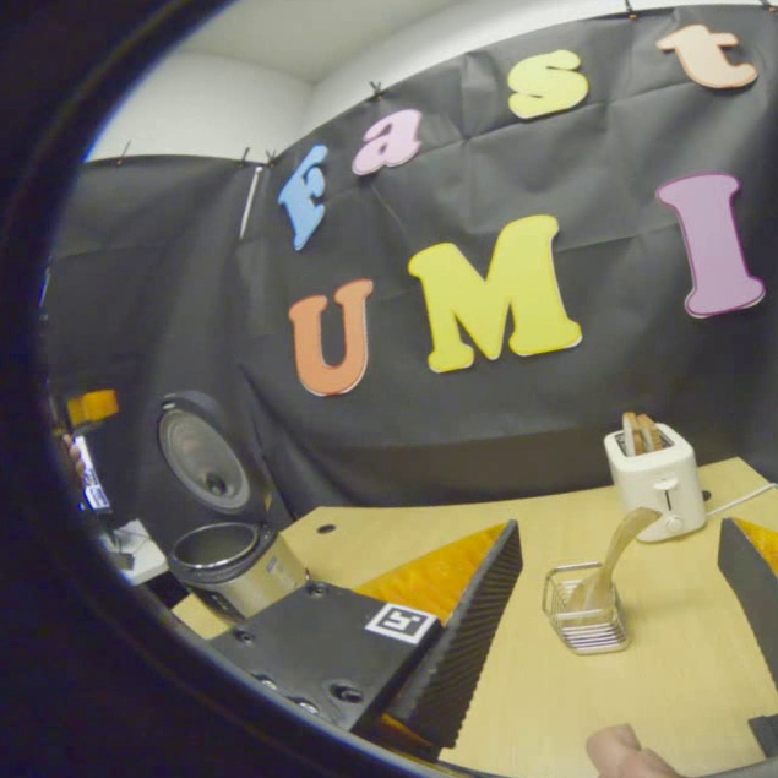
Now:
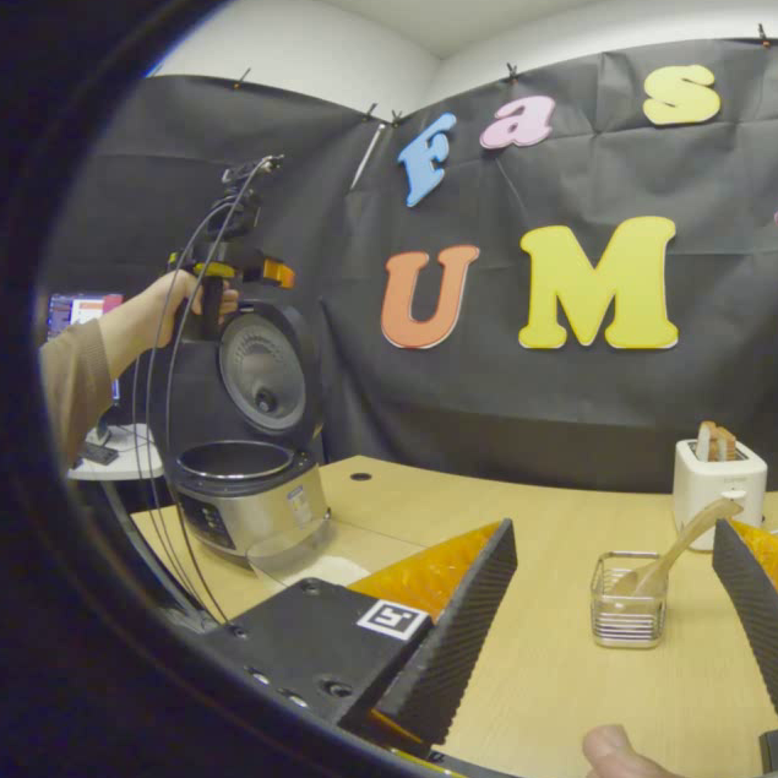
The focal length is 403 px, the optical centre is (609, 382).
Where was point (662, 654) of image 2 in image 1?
[636, 653]
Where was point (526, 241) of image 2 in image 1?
[413, 265]
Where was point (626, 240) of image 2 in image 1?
[511, 245]
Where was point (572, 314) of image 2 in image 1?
[474, 330]
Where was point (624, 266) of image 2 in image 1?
[513, 272]
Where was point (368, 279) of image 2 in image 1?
[275, 334]
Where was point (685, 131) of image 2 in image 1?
[555, 121]
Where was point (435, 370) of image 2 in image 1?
[361, 411]
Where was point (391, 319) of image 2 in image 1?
[306, 369]
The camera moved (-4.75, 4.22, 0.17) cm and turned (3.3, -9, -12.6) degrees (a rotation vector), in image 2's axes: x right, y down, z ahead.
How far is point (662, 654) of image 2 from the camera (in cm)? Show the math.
In image 1: (636, 653)
Lens distortion: too large to triangulate
Depth by eye ≈ 31.2 cm
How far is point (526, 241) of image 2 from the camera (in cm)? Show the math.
In image 1: (413, 265)
Lens distortion: too large to triangulate
Depth by eye ≈ 89.0 cm
